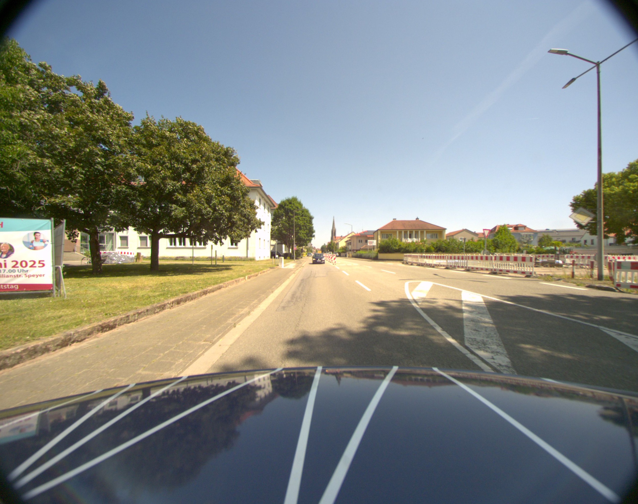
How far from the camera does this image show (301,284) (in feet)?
38.2

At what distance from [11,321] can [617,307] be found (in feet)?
45.4

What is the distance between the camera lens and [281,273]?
54.7ft

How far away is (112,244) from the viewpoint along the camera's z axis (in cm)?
3056

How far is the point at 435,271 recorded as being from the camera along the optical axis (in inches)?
621

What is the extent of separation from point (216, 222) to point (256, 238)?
66.1 feet

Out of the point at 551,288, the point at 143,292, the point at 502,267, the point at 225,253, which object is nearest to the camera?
the point at 143,292

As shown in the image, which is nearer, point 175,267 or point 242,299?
point 242,299

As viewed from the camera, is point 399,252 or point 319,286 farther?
point 399,252

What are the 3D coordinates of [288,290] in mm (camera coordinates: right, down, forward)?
(-1431, 1615, 10128)

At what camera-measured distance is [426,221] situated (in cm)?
5507

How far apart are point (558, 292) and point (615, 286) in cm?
158

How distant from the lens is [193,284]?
9019 millimetres

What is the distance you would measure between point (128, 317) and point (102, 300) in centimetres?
244

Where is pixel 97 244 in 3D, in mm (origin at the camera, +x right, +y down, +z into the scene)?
(-13573, -636, 13629)

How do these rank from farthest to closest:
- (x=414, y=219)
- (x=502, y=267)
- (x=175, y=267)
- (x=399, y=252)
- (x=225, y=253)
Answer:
(x=414, y=219)
(x=399, y=252)
(x=225, y=253)
(x=175, y=267)
(x=502, y=267)

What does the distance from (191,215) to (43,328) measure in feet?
25.2

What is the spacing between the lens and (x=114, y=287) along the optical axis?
819 centimetres

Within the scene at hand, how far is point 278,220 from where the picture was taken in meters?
46.9

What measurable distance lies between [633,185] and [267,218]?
45219 millimetres

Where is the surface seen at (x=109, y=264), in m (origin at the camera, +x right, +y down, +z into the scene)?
(-18.81, 0.86, 19.97)

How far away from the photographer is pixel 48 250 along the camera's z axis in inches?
214

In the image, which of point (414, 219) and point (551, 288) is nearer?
point (551, 288)
